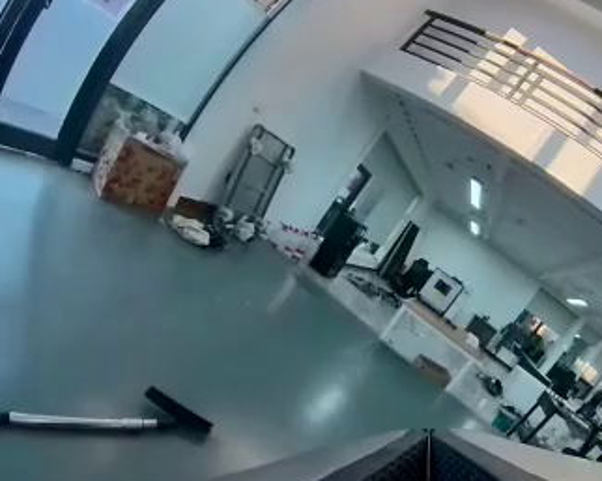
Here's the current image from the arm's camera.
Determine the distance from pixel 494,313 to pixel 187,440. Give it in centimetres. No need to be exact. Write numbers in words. six hundred twenty-seven centimetres
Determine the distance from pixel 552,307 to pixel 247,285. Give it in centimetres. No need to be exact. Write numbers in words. six hundred twenty-eight centimetres
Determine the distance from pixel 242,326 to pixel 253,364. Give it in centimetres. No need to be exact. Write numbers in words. thirty-one centimetres
